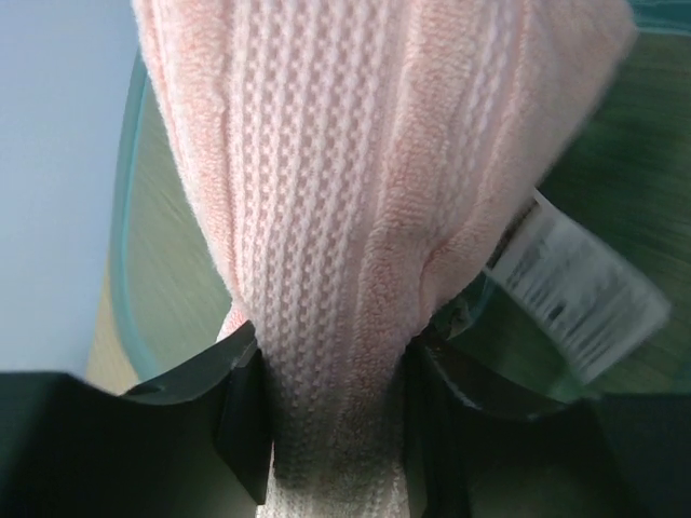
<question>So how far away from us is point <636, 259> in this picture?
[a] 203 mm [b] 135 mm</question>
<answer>b</answer>
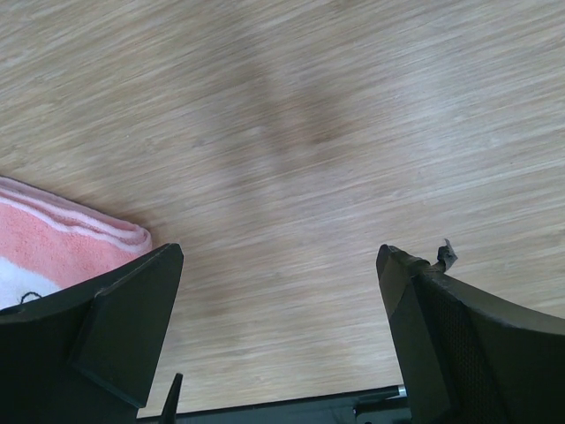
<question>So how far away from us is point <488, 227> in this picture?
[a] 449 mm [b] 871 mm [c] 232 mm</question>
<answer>c</answer>
